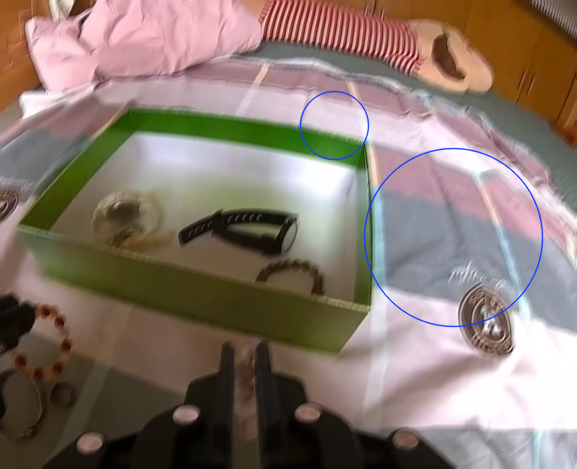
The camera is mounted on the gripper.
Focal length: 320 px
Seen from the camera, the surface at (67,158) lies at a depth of 350 mm.
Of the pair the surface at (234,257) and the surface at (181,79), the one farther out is the surface at (181,79).
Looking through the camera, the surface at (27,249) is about 250 mm away.
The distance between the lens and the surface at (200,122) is 330 mm.
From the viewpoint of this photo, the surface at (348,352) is 236 mm away.
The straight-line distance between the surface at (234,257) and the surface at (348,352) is 130 mm.
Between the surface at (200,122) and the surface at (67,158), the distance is 205 mm.
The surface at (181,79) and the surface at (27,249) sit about 480 mm from each other.
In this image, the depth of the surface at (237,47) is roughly 671 mm.
